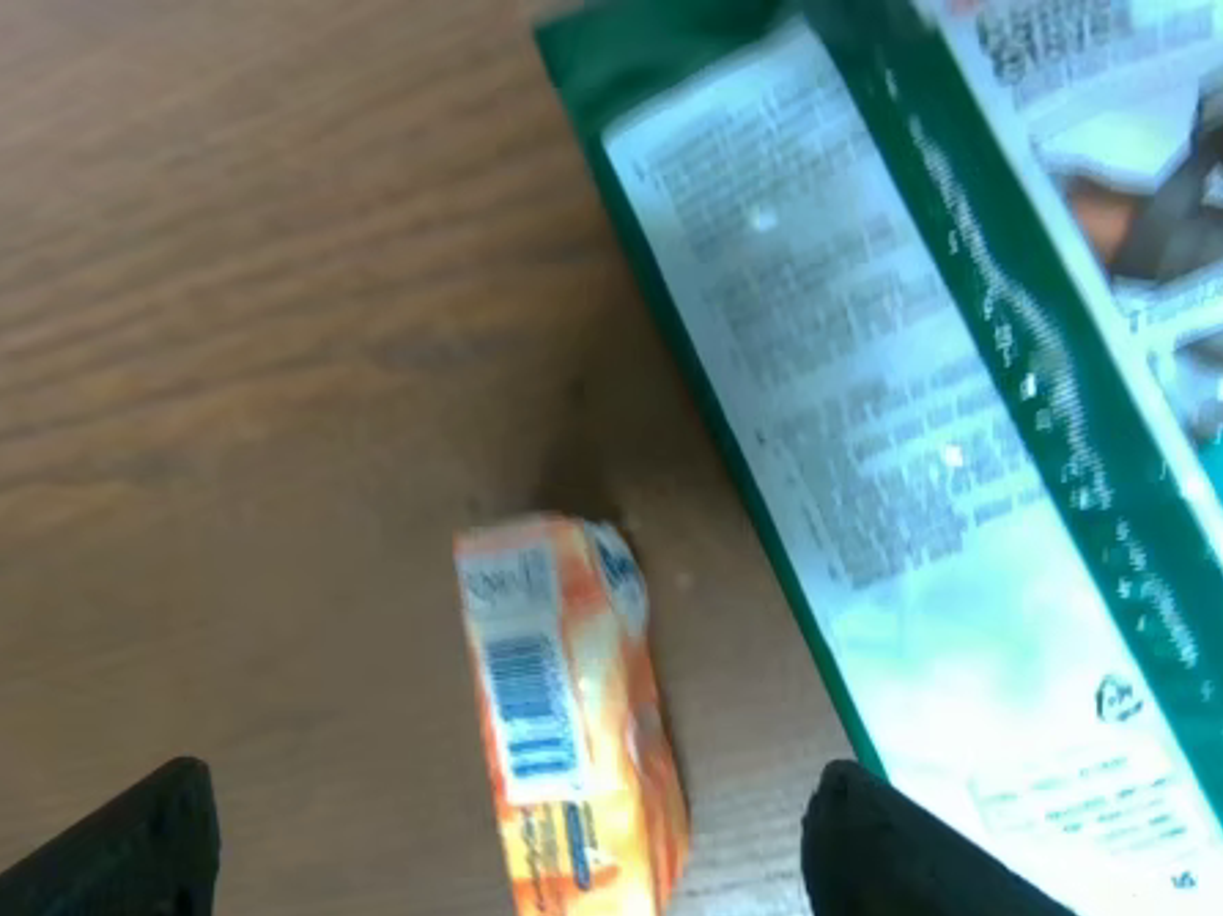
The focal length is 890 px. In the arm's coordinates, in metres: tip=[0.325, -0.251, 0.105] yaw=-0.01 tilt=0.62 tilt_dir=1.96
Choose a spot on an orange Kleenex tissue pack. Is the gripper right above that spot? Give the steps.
Orange Kleenex tissue pack: at (555, 601)
Where the gripper would land: (590, 730)
Gap right in the image: about -0.006 m
Gap up in the image: about 0.021 m
Image right, in the arm's axes = (cos(yaw), sin(yaw)) = (cos(-0.01), sin(-0.01)) = (1.000, -0.010)
Image up, in the arm's axes = (-sin(yaw), cos(yaw)) = (0.010, 1.000)
Move = gap right * image right + gap up * image up = -0.006 * (1.000, -0.010) + 0.021 * (0.010, 1.000) = (-0.006, 0.021) m
Target = tip + move = (0.325, -0.251) + (-0.006, 0.021) = (0.319, -0.230) m
Distance to move = sqrt((-0.006)^2 + 0.021^2) = 0.022 m
Lined up (within 0.02 m)? 0.022 >= 0.02, so no
